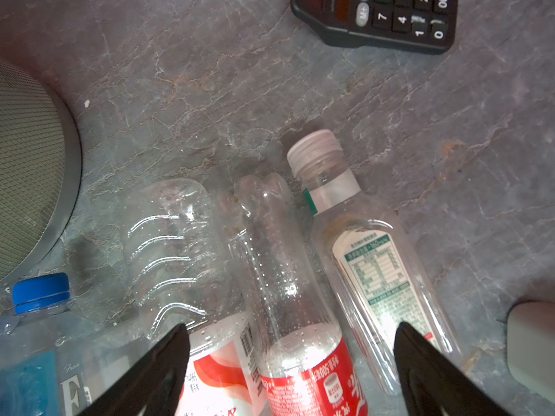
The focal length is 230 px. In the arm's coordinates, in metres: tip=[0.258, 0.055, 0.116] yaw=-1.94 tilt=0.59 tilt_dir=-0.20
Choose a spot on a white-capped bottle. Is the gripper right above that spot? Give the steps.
White-capped bottle: at (380, 283)
Going straight down, the gripper lands at: (300, 298)
Offset right in the picture ≈ 0.048 m
Offset up in the picture ≈ 0.013 m
Picture right, in the arm's axes = (cos(yaw), sin(yaw)) = (cos(-1.94), sin(-1.94)) = (-0.361, -0.933)
Picture up, in the arm's axes = (-sin(yaw), cos(yaw)) = (0.933, -0.361)
Move = offset right × picture right + offset up × picture up = 0.048 × (-0.361, -0.933) + 0.013 × (0.933, -0.361) = (-0.005, -0.049) m
Target = tip + move = (0.258, 0.055) + (-0.005, -0.049) = (0.253, 0.006) m
Distance to move = √((-0.005)² + (-0.049)²) = 0.049 m
Lined up (within 0.02 m)? 0.049 ≥ 0.02, so no
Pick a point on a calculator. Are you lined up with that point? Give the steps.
Calculator: at (409, 25)
Going straight down, the gripper lands at: (300, 298)
Offset right in the picture ≈ 0.090 m
Offset up in the picture ≈ 0.203 m
Picture right, in the arm's axes = (cos(yaw), sin(yaw)) = (cos(-1.94), sin(-1.94)) = (-0.361, -0.933)
Picture up, in the arm's axes = (-sin(yaw), cos(yaw)) = (0.933, -0.361)
Move = offset right × picture right + offset up × picture up = 0.090 × (-0.361, -0.933) + 0.203 × (0.933, -0.361) = (0.157, -0.157) m
Target = tip + move = (0.258, 0.055) + (0.157, -0.157) = (0.415, -0.102) m
Distance to move = √(0.157² + (-0.157)²) = 0.222 m
Lined up (within 0.02 m)? 0.222 ≥ 0.02, so no
